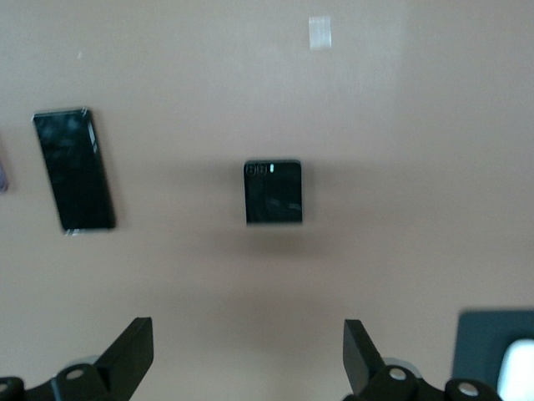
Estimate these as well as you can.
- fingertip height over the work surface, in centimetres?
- The drop is 26.2 cm.
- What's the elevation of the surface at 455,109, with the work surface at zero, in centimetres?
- Its height is 0.0 cm.
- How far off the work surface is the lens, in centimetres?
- It's 40.1 cm up.
